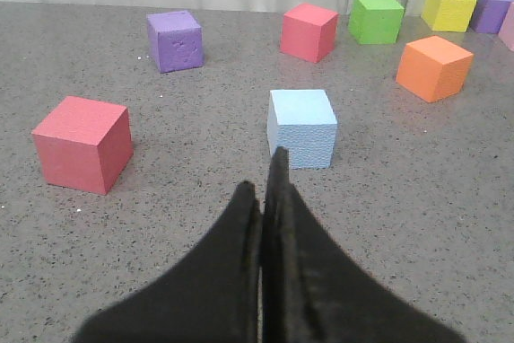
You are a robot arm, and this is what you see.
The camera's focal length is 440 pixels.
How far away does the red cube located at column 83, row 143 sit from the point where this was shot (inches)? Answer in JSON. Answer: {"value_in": 14.6}
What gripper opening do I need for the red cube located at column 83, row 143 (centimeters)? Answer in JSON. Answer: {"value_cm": 9.3}
